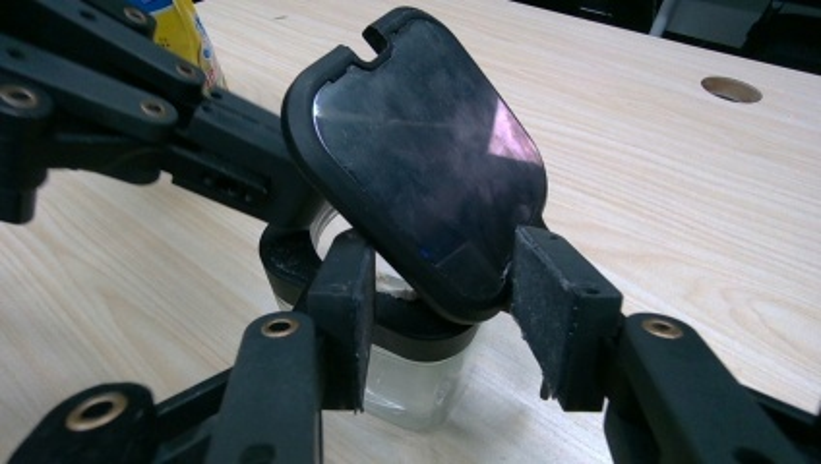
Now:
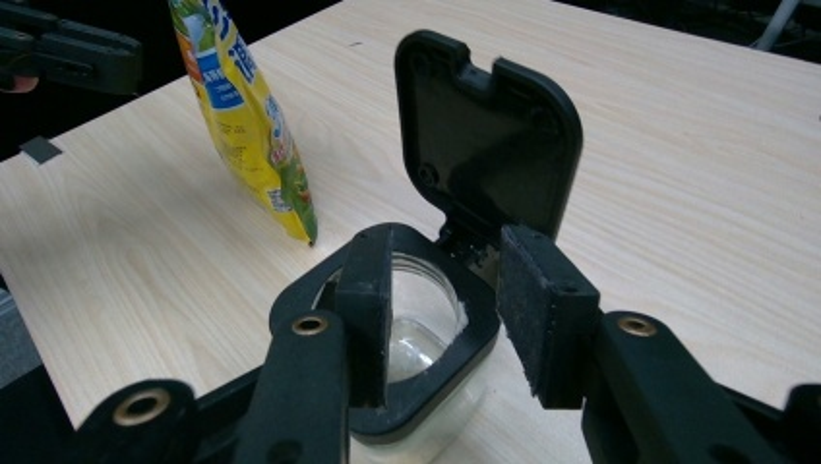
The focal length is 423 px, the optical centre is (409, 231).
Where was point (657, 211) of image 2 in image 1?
[583, 153]
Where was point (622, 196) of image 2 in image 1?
[552, 141]
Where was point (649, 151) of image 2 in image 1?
[570, 107]
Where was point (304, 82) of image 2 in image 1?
[228, 49]
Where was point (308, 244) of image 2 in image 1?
hidden
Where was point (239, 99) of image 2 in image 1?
[168, 2]
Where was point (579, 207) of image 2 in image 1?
hidden
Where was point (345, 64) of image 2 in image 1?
[271, 35]
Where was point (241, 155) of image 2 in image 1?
hidden
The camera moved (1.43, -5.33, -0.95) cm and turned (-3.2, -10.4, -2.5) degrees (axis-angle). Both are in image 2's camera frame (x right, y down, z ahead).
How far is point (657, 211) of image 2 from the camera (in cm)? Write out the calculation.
Match in image 1: (583, 153)
Lens distortion: small
Corrected for the turn = (583, 153) rotated by (3.2, 10.4, 2.5) degrees = (688, 129)
Disparity in y = 129 - 211 = -82 px
Pixels from centre = 129 - 231 = -102 px
Depth = (focal length * move down - pixels from centre * move ahead) / disparity = (423 * (-5.33) - (-102) * (-0.95)) / (-82) = (-2254.59 - 96.9) / (-82) = -2351.49 / (-82) = 28.7 cm
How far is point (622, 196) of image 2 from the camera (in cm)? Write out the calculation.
Match in image 1: (552, 141)
Lens distortion: small
Corrected for the turn = (552, 141) rotated by (3.2, 10.4, 2.5) degrees = (652, 116)
Disparity in y = 116 - 196 = -80 px
Pixels from centre = 116 - 231 = -115 px
Depth = (focal length * move down - pixels from centre * move ahead) / disparity = (423 * (-5.33) - (-115) * (-0.95)) / (-80) = (-2254.59 - 109.25) / (-80) = -2363.84 / (-80) = 29.5 cm
